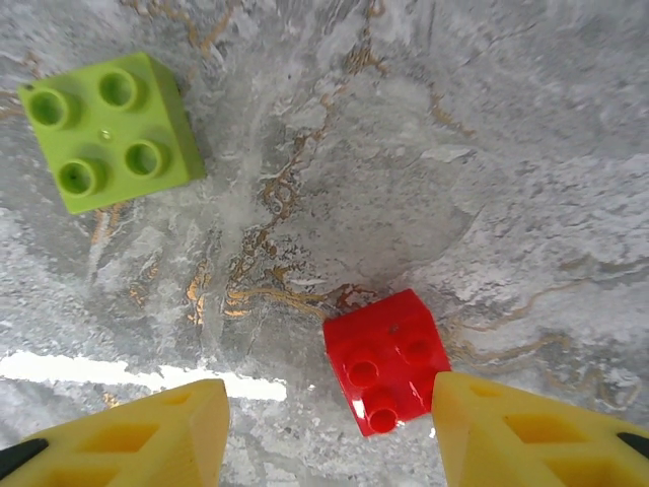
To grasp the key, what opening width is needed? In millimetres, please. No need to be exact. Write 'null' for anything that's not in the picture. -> null
Point to the lime-green brick. Write 'null' for anything that's not in the picture. -> (111,130)
Find a red brick. Give the pixel, then the depth in millimetres. Write 'null' for anything that's not in the picture. -> (388,360), 113 millimetres
